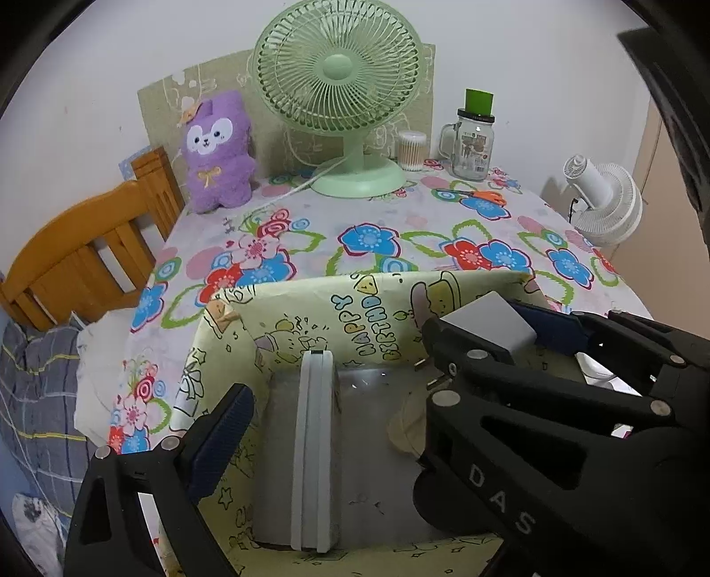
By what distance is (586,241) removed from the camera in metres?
0.343

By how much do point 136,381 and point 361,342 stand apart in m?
0.241

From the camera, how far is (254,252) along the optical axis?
0.330m

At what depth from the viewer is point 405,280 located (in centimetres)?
14.7

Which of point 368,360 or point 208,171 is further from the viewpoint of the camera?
point 208,171

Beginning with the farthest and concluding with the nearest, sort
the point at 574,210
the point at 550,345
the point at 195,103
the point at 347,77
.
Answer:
the point at 574,210, the point at 195,103, the point at 347,77, the point at 550,345

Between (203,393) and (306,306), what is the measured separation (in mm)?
73

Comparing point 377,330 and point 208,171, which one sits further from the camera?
point 208,171

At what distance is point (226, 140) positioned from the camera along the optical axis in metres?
0.349

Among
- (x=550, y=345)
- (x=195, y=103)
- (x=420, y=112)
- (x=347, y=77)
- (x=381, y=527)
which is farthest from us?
(x=420, y=112)

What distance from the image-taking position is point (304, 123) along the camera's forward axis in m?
0.299

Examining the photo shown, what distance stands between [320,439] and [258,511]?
82 mm

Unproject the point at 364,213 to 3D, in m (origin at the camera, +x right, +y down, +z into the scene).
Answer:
(0.010, -0.140, 0.378)

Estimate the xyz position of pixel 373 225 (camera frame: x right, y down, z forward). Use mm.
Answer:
(22, -114, 355)

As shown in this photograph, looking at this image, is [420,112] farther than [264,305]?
Yes

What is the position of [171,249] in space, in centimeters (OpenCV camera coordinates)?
(-29.9, -9.8, 35.6)

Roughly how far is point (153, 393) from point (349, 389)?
0.193 meters

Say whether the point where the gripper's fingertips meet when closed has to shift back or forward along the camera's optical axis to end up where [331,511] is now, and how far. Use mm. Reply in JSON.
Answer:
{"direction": "back", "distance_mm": 19}

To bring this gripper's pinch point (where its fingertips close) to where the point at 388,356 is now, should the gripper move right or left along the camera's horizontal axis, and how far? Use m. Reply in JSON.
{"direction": "right", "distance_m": 0.021}

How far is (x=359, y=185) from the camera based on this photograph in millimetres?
408

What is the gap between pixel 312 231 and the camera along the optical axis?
35.0 cm

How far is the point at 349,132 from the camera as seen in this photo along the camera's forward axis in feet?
1.058

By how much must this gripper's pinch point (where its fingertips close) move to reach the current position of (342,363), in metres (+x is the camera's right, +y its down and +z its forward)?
(-0.010, 0.003, 0.061)

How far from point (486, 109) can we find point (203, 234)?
53.8cm

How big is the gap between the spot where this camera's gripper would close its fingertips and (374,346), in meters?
0.052

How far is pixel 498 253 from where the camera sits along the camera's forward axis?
0.313 m

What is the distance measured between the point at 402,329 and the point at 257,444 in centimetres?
12.5
